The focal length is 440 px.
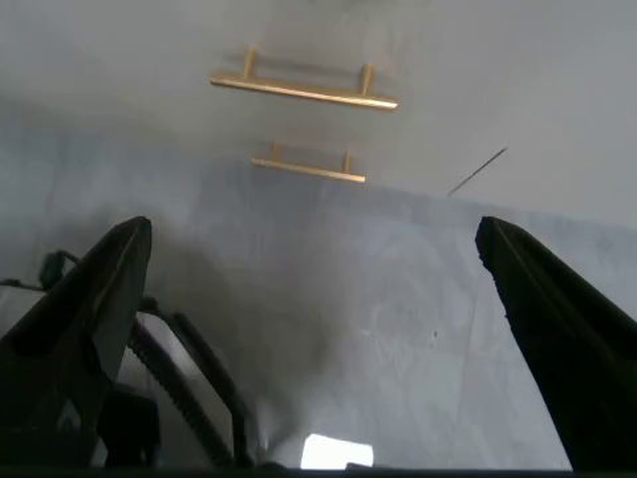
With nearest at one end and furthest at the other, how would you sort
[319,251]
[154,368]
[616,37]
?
[616,37], [154,368], [319,251]

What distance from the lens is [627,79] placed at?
0.234 meters

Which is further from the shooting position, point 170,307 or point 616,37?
point 170,307

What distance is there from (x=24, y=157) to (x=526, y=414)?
3.079ft

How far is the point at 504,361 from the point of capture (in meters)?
0.707

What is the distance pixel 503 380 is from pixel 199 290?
0.511 metres

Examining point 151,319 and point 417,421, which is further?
point 417,421

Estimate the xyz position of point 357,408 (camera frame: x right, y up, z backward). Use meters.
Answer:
(0.063, -0.277, -0.716)

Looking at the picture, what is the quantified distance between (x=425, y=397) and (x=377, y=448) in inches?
4.46

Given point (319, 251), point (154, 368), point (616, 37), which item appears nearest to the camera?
point (616, 37)

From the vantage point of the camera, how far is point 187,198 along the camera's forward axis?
0.708 m

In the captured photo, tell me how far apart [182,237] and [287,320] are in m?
0.224

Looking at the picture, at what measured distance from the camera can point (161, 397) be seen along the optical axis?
1.631ft

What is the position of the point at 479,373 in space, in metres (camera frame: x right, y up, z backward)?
(0.254, -0.214, -0.708)

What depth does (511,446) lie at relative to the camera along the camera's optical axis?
70.4cm

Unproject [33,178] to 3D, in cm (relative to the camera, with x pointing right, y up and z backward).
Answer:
(-49.6, 10.5, -71.5)

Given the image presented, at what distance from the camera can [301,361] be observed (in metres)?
0.720

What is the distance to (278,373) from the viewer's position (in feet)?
2.371

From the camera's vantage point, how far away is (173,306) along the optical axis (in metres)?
0.729

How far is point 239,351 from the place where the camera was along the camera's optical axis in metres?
0.723

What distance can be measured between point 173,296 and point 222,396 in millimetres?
253

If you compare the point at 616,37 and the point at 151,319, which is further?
the point at 151,319

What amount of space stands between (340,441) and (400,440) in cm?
9.6
